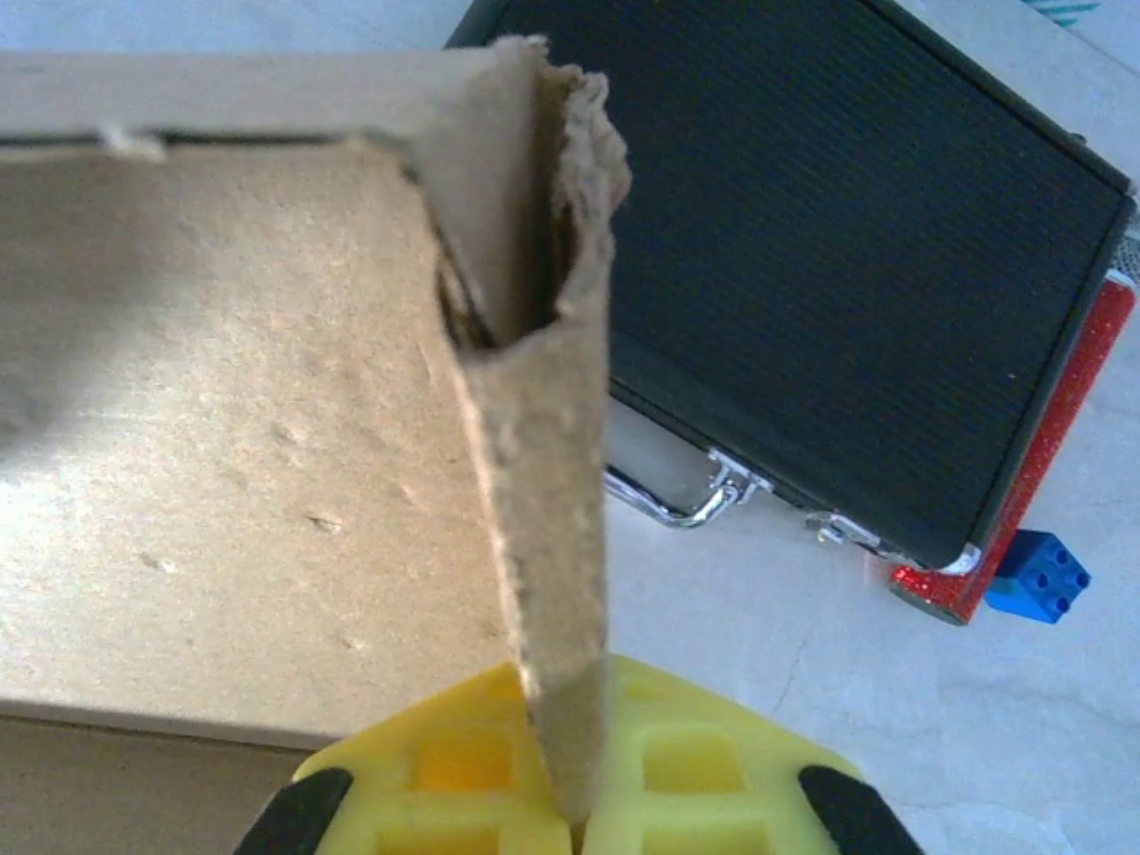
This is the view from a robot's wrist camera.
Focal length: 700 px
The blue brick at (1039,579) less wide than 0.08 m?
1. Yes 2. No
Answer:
1
